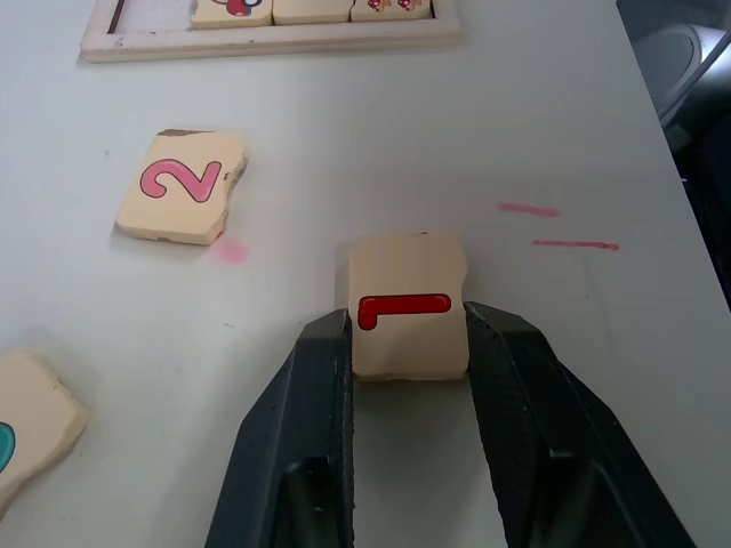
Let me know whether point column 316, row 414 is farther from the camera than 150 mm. no
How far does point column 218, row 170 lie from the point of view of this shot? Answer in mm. about 124 mm
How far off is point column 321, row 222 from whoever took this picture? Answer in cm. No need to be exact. about 12 cm
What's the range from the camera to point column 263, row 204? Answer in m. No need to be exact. about 0.12 m
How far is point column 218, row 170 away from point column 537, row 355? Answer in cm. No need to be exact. about 9 cm
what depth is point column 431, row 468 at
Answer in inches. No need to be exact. about 4 in
